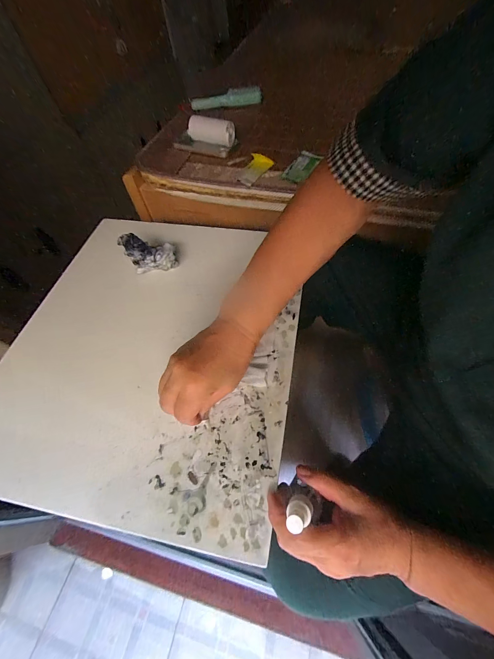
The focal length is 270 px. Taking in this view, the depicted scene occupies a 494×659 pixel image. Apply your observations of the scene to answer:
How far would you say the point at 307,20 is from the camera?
423 millimetres

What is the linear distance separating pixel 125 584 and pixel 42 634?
20.5 cm

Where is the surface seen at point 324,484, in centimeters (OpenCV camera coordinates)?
(7.7, 15.3, 26.0)

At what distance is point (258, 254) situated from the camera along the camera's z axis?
286 mm

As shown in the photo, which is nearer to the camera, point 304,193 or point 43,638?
point 304,193

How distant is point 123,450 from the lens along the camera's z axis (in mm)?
301

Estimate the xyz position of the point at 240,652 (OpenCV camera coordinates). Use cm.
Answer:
(-1.3, 69.5, 56.9)

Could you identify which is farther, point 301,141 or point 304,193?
point 301,141

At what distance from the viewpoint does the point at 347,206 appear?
24.8 cm

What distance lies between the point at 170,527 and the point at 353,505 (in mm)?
177

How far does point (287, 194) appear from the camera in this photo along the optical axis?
0.535m

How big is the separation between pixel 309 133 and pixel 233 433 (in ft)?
2.097

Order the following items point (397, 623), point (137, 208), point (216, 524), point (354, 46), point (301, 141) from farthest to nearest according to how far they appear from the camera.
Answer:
point (137, 208)
point (301, 141)
point (354, 46)
point (397, 623)
point (216, 524)

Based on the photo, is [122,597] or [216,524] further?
[122,597]

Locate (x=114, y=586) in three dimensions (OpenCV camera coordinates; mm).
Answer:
(-304, 596, 621)

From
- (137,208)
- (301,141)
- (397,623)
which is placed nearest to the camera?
(397,623)

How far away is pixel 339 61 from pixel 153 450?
71.1 cm

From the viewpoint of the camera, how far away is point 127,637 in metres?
0.612

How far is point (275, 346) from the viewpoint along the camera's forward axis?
35.2 centimetres

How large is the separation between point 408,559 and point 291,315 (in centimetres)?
27.3

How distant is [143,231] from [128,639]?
896 mm

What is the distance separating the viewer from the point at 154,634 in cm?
61.2

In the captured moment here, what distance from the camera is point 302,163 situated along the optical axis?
545mm
